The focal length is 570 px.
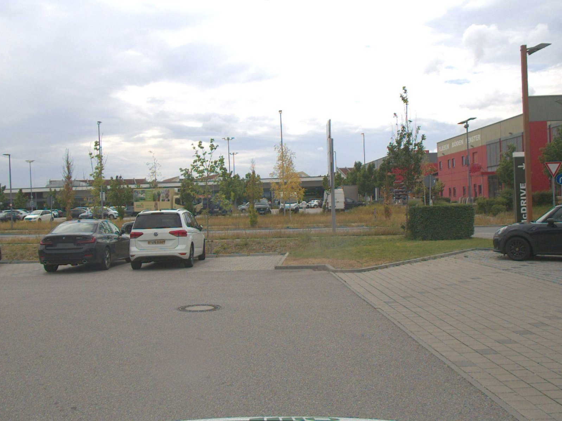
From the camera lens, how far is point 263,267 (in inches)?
614

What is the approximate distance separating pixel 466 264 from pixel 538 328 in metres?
7.39

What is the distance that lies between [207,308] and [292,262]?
7371mm

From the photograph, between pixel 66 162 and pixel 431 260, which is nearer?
pixel 431 260

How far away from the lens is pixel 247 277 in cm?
1299

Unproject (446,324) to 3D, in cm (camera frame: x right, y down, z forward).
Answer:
(217, 143, 754)

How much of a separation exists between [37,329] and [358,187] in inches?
2884

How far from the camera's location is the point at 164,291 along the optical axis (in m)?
11.1

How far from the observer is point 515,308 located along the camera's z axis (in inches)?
334

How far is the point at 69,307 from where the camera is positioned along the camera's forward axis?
9.17 m

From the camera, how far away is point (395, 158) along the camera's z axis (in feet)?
79.8

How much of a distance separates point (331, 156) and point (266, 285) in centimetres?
2101

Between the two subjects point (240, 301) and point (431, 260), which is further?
point (431, 260)

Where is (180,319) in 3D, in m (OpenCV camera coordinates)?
(-1.42, 1.47, 7.98)

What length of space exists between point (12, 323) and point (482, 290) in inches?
304

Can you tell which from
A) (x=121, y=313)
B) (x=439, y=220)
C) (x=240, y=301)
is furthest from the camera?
(x=439, y=220)

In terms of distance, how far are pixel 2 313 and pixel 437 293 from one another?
7.20 m

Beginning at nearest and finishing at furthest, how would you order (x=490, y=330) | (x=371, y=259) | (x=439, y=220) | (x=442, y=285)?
(x=490, y=330), (x=442, y=285), (x=371, y=259), (x=439, y=220)

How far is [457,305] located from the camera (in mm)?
8824

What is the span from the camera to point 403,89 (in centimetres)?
2388

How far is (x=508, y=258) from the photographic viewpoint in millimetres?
15670

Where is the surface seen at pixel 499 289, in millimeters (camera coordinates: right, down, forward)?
(3934, 1358, 10361)

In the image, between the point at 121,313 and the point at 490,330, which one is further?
the point at 121,313
